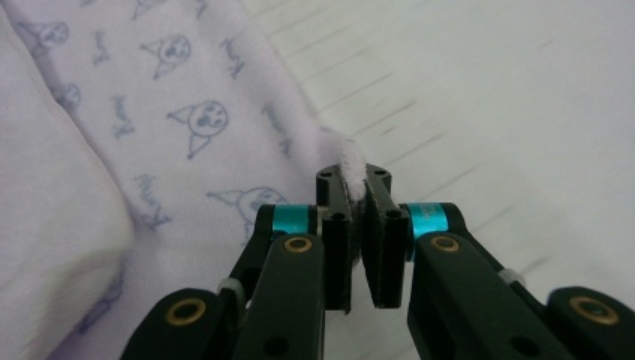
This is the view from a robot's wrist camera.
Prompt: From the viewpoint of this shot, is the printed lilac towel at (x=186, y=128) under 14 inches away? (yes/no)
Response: yes

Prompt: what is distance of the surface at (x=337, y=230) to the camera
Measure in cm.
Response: 8.3 centimeters

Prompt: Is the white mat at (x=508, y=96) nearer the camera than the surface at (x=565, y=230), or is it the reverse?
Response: the surface at (x=565, y=230)

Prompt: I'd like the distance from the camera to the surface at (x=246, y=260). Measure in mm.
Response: 76 millimeters

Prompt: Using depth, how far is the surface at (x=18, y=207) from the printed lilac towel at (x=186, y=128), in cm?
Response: 7.9 centimeters

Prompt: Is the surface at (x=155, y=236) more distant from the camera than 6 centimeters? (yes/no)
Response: yes

